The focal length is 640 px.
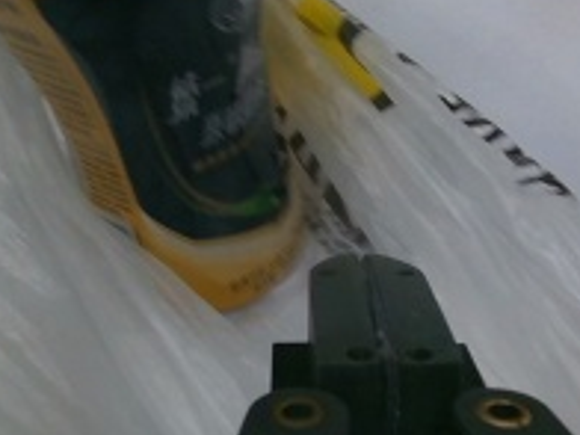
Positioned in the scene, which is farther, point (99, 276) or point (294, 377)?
point (99, 276)

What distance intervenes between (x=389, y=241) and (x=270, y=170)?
0.165 feet

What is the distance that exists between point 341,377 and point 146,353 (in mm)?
106

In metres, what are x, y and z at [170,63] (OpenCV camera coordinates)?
(-0.022, -0.028, 0.120)

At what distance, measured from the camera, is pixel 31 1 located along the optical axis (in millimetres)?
104

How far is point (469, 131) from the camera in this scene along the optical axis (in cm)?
21.4

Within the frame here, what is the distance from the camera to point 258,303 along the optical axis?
0.597ft

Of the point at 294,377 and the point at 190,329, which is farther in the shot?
the point at 190,329

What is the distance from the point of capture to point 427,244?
19.3 cm

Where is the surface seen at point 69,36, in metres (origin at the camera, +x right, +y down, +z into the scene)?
(-0.037, -0.030, 0.110)

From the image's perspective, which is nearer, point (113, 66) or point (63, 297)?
point (113, 66)

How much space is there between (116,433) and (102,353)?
0.90 inches

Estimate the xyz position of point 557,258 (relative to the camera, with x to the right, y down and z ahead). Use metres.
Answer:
(0.080, 0.012, 0.190)

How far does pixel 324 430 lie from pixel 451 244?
5.26 inches

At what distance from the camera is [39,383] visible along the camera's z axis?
17.5 centimetres

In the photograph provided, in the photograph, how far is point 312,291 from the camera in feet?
0.328

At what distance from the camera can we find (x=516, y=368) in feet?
0.564

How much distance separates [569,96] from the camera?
0.764 ft

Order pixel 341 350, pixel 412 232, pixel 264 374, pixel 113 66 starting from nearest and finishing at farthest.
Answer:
pixel 341 350, pixel 113 66, pixel 264 374, pixel 412 232

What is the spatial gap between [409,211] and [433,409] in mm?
124

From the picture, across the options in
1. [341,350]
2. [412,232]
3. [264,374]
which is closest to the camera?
[341,350]

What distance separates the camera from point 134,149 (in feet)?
0.449
